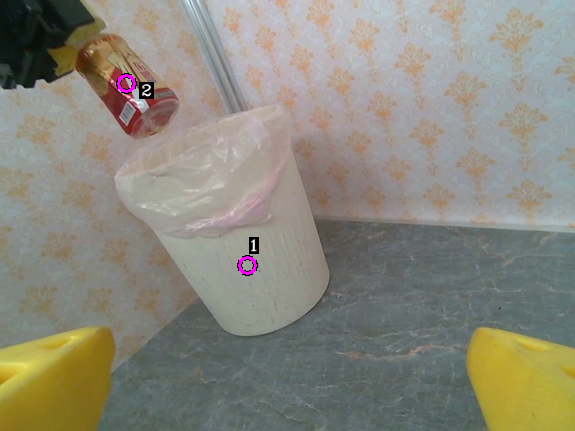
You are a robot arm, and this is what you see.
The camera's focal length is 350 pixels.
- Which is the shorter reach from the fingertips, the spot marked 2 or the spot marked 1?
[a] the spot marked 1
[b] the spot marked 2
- [b]
